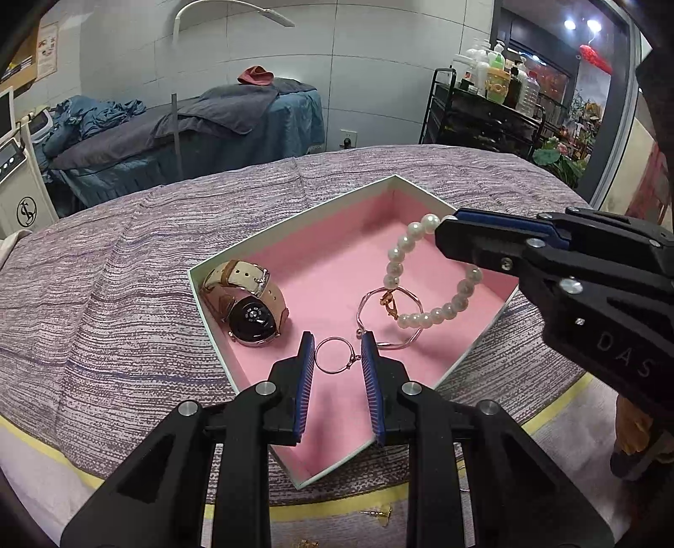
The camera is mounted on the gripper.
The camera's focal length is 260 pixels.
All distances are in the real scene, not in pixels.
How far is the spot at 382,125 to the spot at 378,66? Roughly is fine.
about 32cm
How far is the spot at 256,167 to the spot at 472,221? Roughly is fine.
about 35cm
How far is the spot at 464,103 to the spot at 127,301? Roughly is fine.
about 92cm
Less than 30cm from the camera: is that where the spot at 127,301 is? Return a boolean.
true
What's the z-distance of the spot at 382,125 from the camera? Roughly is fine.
about 115cm
